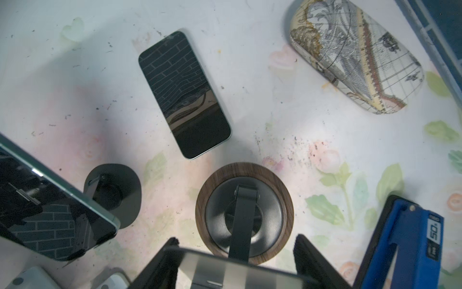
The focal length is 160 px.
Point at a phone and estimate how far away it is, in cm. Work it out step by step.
Location: (185, 96)
Edge pixels: (158, 42), (210, 148)
Span in pixels = √((210 - 158)² + (148 - 42)²) = 118 px
Physical span ≈ 14.9 cm
Distance = focal length · physical span / span in pixels = 160 · 14.9 / 118 = 20.2 cm
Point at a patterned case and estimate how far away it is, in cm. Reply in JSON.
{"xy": [340, 40], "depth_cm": 17.6}
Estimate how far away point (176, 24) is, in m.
0.225
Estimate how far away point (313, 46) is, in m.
0.186
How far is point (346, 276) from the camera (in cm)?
20.4
